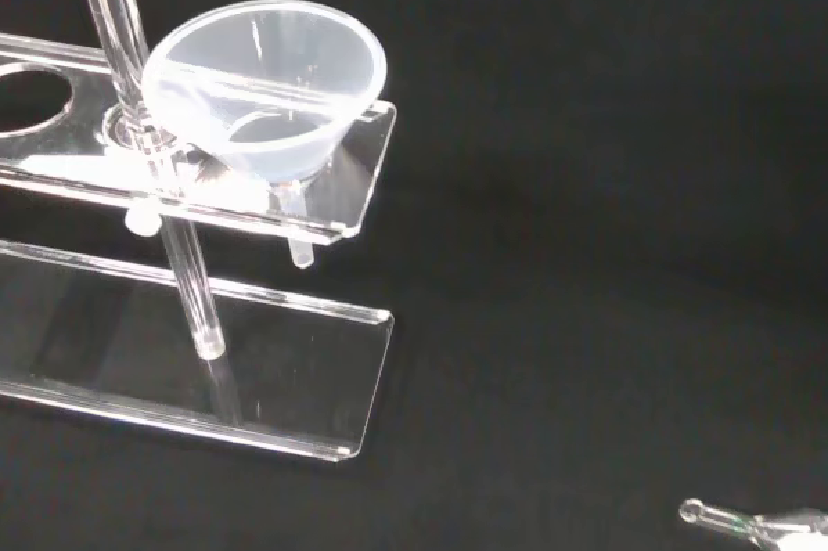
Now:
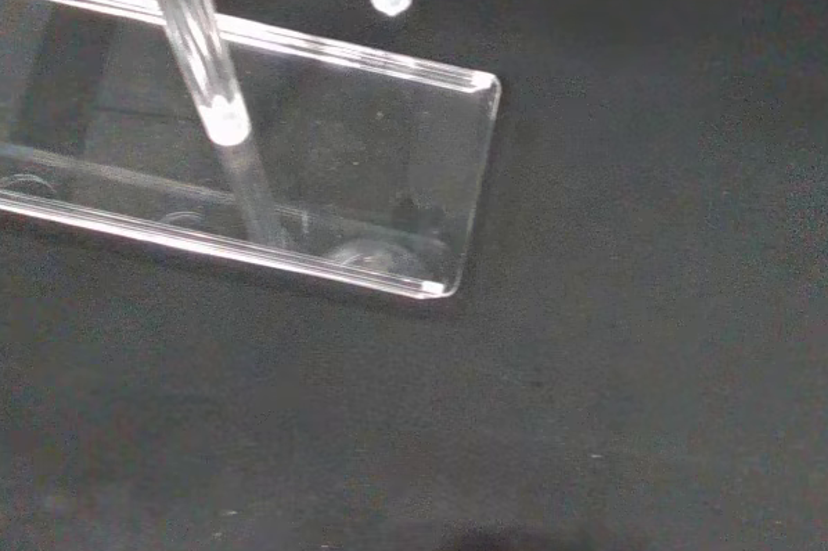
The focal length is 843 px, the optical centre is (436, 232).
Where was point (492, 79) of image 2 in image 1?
[389, 314]
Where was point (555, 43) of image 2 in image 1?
[432, 292]
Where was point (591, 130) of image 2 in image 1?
[455, 347]
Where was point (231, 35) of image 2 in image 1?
[216, 290]
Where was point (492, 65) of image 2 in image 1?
[392, 306]
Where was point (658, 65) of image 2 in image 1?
[500, 305]
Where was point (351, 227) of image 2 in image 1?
[288, 413]
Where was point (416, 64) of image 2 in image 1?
[338, 306]
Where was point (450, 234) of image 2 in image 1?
[356, 417]
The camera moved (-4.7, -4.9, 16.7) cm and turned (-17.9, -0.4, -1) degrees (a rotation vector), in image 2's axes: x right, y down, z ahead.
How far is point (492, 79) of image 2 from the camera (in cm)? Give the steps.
In image 1: (389, 314)
Lens distortion: small
Corrected for the turn = (389, 314) rotated by (17.9, 0.4, 1) degrees = (395, 47)
Disparity in x = 395 - 492 = -97 px
Pixels from centre = 395 - 436 = -41 px
Depth = (focal length × move right - pixels from centre × move ahead) / disparity = (843 × (-4.7) - (-41) × 16.7) / (-97) = (-3962.1 - (-684.7)) / (-97) = -3277.4 / (-97) = 33.8 cm
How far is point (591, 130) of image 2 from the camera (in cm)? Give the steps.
In image 1: (455, 347)
Lens distortion: small
Corrected for the turn = (455, 347) rotated by (17.9, 0.4, 1) degrees = (461, 82)
Disparity in x = 461 - 591 = -130 px
Pixels from centre = 461 - 436 = 25 px
Depth = (focal length × move right - pixels from centre × move ahead) / disparity = (843 × (-4.7) - 25 × 16.7) / (-130) = (-3962.1 - 417.5) / (-130) = -4379.6 / (-130) = 33.7 cm
